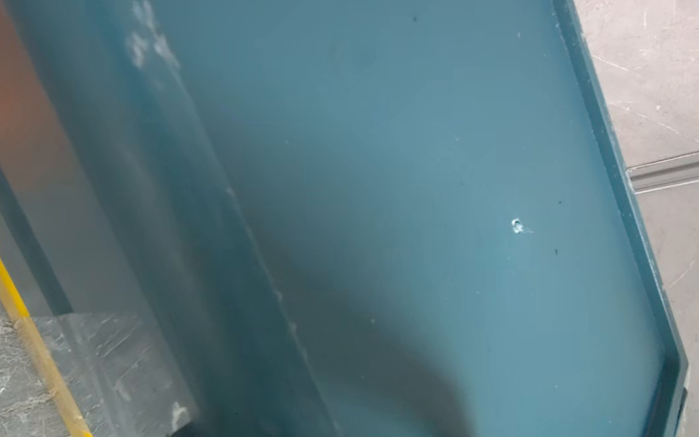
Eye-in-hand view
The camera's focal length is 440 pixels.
Query: Camera-to-cabinet at [380, 122] range? (in m) Just the number.
Result: 0.090
Query: For my depth test, please say which of pixel [422, 347] and pixel [622, 322] is the farther object.
Result: pixel [622, 322]
Query: Check whether pixel [488, 318] lies at a greater depth than pixel [537, 64]. Yes or no?
Result: no
